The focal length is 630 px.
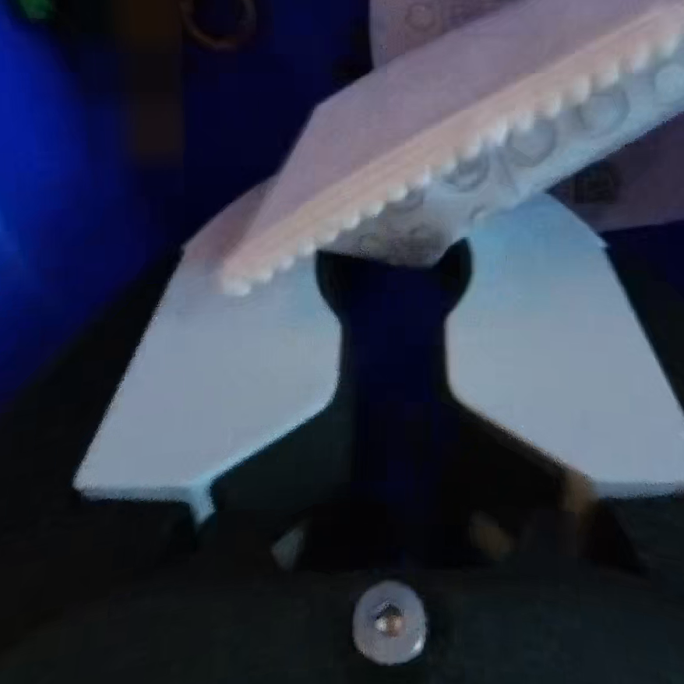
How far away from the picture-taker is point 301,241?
0.084m

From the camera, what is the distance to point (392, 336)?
0.620 feet

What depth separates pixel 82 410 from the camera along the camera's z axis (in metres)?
0.078

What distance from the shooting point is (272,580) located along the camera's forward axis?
2.37 inches

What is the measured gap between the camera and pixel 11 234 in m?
0.136

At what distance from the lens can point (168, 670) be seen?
0.056 m

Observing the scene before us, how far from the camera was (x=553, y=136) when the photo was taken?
75 millimetres

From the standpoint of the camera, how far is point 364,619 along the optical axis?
0.058 m

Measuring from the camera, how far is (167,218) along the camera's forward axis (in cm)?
17.9
